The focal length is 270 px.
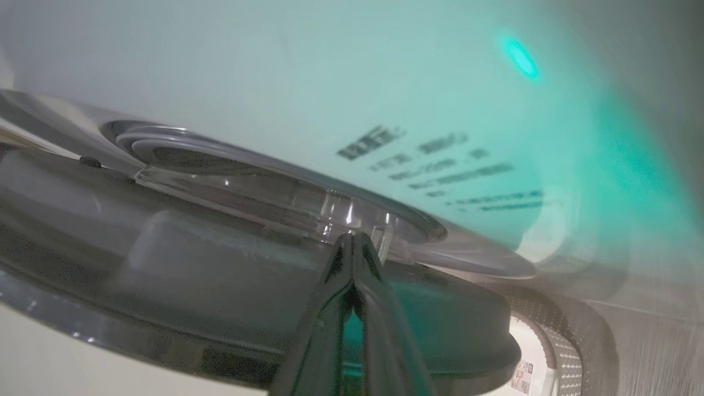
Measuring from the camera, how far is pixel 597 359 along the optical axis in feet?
1.32

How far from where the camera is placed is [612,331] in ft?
1.31

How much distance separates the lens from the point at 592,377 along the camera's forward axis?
39.8 cm

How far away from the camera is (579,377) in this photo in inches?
15.02

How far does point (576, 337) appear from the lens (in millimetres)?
433

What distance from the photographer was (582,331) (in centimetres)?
42.5
